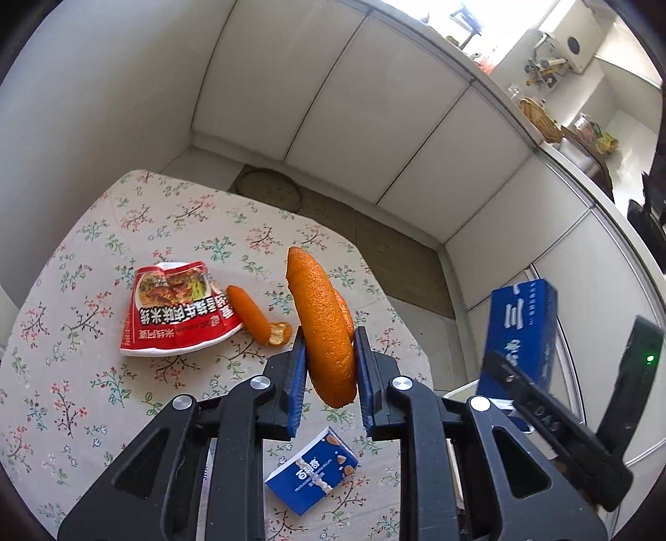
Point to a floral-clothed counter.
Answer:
(83, 258)

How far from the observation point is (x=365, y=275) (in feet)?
1.421

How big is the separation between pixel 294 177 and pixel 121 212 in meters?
0.736

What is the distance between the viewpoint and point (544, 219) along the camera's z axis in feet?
2.082

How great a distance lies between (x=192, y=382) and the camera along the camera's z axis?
0.218 metres

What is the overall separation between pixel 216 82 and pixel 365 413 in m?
0.959

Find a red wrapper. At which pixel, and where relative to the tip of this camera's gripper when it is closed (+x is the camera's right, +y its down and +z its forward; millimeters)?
(179, 308), offset (-145, 0, 79)

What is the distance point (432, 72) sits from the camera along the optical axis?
0.575 metres

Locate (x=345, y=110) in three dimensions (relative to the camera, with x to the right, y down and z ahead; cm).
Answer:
(4.2, -52.2, 71.1)

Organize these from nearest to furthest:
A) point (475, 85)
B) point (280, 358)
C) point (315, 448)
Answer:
1. point (280, 358)
2. point (315, 448)
3. point (475, 85)

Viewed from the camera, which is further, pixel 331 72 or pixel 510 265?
pixel 510 265

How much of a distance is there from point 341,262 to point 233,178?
629 mm

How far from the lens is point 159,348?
0.189 metres

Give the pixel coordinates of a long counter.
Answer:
(556, 157)

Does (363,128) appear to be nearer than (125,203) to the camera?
No

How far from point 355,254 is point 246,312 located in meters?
0.243

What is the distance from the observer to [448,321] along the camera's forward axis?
0.933m

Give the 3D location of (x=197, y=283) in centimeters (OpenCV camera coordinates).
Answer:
(-13.7, 1.2, 23.4)

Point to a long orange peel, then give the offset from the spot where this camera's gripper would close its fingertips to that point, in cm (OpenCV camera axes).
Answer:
(325, 325), offset (-0.3, -1.2, -2.1)

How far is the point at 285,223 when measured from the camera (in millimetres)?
409

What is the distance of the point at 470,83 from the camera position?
22.76 inches
